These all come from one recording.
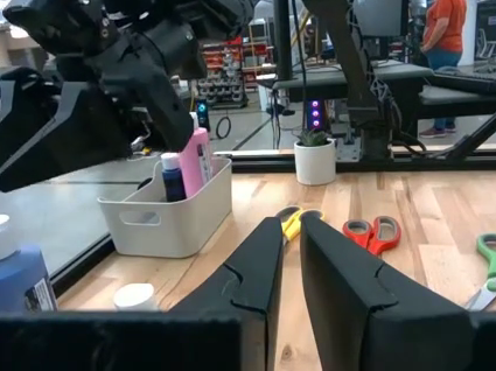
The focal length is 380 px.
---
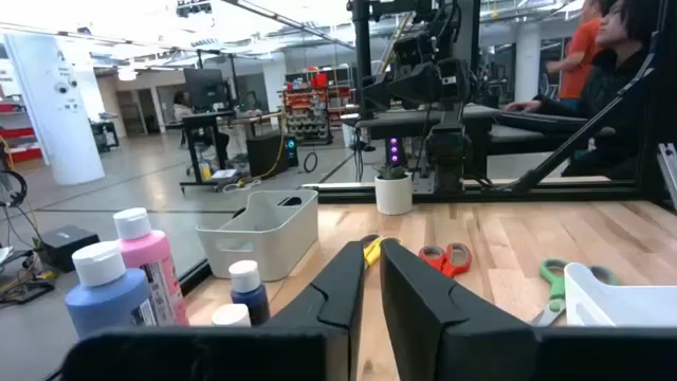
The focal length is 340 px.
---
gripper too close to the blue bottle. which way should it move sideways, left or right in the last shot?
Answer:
Right.
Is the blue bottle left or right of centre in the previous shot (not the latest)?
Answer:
Left.
